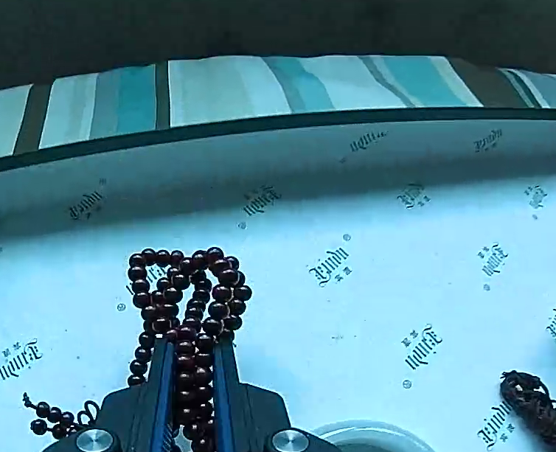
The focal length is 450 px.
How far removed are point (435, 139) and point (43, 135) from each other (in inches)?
8.56

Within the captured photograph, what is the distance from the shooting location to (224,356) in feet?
0.359

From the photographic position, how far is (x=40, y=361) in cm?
13.9

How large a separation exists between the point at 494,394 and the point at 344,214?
0.316 feet

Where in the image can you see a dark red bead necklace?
(195, 298)

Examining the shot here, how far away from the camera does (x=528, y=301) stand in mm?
173

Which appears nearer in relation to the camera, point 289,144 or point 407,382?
point 407,382

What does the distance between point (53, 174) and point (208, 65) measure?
15.2cm

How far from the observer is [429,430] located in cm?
13.8

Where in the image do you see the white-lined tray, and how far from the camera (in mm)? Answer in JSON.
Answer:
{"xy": [417, 283], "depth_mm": 174}

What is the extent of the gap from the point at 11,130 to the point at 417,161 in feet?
0.770

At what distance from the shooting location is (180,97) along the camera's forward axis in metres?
0.260

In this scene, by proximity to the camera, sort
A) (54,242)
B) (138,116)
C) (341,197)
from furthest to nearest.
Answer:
(138,116), (341,197), (54,242)

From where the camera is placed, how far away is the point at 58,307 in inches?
6.05

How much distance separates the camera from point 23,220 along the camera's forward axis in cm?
17.2

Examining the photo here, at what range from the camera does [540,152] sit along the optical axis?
221mm

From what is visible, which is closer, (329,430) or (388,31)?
(329,430)

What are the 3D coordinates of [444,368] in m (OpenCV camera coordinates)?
(0.063, 0.050, 0.153)

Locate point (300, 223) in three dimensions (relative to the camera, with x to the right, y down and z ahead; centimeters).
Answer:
(0.9, -0.1, 18.7)
